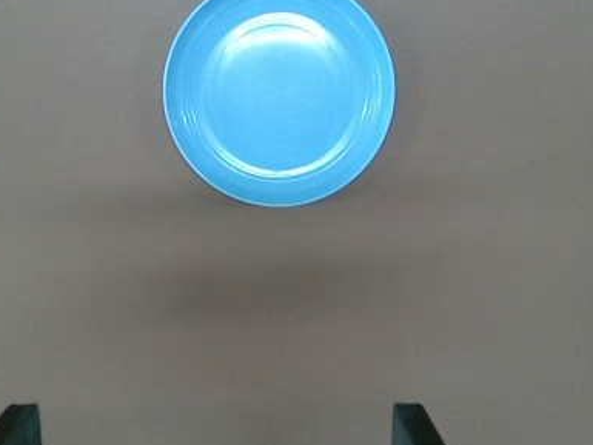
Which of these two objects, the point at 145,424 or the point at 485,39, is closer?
the point at 485,39

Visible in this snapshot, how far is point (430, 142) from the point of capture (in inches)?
21.50

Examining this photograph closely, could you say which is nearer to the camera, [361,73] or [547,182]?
[361,73]

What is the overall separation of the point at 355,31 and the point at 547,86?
0.181m

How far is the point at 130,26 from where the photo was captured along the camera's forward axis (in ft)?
1.653

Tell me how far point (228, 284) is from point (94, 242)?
5.23 inches

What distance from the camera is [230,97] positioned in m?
0.520

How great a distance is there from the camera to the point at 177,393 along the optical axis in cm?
60.1

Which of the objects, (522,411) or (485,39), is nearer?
(485,39)

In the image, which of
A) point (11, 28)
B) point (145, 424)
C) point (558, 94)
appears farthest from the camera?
point (145, 424)

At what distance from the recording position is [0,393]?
591mm

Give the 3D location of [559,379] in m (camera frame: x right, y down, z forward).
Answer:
(0.261, 0.155, 0.618)

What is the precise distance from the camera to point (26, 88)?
51.3cm

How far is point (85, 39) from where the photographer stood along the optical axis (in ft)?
1.654

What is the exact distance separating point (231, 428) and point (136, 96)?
1.130ft

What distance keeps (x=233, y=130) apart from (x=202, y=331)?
20.0 cm

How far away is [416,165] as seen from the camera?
55.1cm

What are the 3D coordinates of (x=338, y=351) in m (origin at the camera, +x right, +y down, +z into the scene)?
(0.040, 0.126, 0.597)

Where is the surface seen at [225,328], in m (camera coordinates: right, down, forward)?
(-0.070, 0.103, 0.584)

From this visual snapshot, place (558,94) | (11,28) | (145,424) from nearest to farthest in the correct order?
1. (11,28)
2. (558,94)
3. (145,424)

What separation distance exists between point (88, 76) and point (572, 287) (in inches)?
19.43

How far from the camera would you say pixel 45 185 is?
0.537 meters

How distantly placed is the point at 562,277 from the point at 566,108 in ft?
0.530
